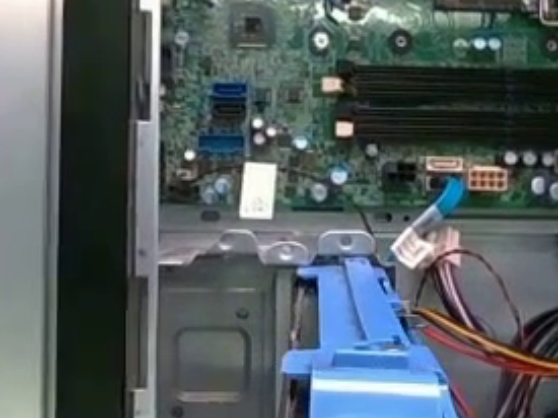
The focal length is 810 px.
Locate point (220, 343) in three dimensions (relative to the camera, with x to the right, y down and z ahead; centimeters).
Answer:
(-2.8, 6.6, 39.4)

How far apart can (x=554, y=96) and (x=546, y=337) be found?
0.117m

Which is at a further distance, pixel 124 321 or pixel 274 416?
pixel 274 416

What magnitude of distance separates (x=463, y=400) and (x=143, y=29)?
252 millimetres

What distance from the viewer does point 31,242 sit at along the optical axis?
0.397 metres

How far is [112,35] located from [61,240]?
59mm

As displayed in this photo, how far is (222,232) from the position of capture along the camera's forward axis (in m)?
0.379

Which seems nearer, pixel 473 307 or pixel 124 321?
pixel 124 321

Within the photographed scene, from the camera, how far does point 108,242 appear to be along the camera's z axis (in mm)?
224

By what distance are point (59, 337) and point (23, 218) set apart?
0.618ft

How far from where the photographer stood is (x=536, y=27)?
0.389 meters

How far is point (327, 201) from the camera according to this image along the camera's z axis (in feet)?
1.259

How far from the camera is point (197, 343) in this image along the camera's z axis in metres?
0.394

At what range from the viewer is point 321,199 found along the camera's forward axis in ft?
1.255

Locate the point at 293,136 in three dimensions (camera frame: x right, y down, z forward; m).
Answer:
(0.007, -0.034, 0.382)

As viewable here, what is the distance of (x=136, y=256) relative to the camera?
230 mm

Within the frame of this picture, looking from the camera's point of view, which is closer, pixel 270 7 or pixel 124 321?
pixel 124 321

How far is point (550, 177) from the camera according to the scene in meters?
0.386

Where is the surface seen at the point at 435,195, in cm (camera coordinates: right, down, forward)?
(7.5, -0.6, 38.1)

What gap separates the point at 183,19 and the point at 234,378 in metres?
0.175

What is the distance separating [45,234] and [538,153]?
243 mm
